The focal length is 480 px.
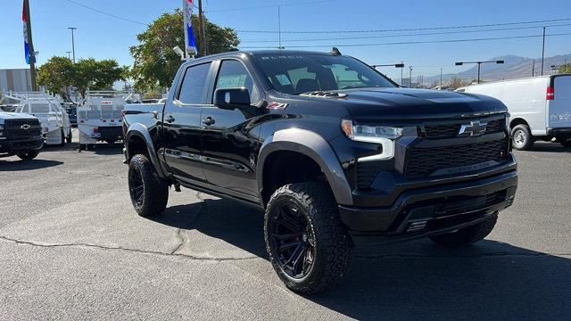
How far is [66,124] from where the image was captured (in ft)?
59.1

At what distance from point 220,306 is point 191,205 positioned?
3661 millimetres

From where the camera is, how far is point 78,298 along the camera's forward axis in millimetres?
3852

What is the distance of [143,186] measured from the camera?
632cm

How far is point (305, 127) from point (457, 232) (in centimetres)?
206

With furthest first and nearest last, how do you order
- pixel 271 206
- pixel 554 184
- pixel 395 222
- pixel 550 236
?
pixel 554 184 → pixel 550 236 → pixel 271 206 → pixel 395 222

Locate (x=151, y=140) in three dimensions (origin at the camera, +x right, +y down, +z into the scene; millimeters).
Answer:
(-1651, -247, 5961)

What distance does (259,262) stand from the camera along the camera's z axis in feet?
15.0

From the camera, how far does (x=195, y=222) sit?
20.2 feet

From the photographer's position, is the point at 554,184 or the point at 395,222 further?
the point at 554,184

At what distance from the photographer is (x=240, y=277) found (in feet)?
13.8

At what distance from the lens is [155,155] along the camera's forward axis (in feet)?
19.4

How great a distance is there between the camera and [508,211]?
6203 mm

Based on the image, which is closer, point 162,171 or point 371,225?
point 371,225

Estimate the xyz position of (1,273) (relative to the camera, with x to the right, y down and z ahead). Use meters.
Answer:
(-2.62, 1.04, 4.47)

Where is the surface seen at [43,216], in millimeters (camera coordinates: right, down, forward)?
(-3336, 768, 6676)

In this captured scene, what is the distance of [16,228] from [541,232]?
20.3 ft

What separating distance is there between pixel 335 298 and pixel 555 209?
407 cm

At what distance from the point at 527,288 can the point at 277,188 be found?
2.14 m

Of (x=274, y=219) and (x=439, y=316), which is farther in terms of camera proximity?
(x=274, y=219)

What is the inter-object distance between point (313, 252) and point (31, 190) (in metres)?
7.09

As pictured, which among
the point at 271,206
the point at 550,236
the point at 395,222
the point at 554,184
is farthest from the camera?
the point at 554,184

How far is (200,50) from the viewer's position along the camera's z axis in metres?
34.9
